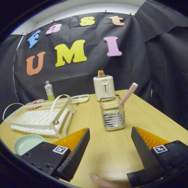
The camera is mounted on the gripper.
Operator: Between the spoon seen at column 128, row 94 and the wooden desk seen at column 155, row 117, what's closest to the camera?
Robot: spoon
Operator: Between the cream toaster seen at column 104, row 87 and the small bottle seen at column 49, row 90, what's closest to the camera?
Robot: cream toaster
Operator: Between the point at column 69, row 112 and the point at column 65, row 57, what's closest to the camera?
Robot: point at column 69, row 112
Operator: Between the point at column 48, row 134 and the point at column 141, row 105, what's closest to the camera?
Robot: point at column 48, row 134
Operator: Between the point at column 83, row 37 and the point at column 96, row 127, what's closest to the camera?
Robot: point at column 96, row 127
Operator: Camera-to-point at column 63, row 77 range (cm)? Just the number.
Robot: 82.8
